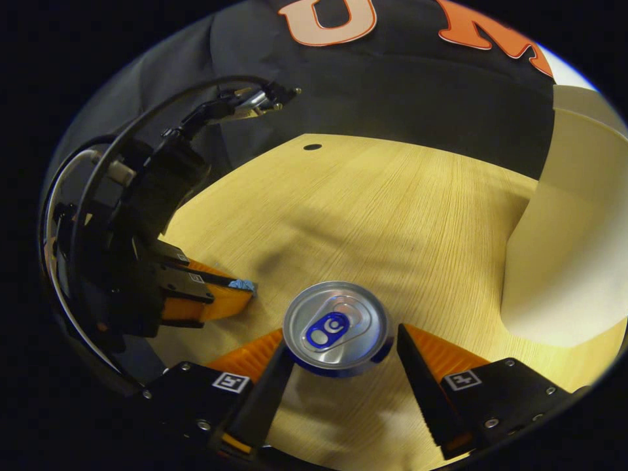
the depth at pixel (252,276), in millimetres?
Around 272 millimetres

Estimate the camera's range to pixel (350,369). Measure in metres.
Around 0.093 metres

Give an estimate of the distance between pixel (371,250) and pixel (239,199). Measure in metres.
Around 0.315 metres

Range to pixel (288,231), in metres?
Around 0.326 metres

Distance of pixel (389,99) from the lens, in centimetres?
Around 43.1 centimetres

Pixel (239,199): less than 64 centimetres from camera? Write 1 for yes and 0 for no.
1

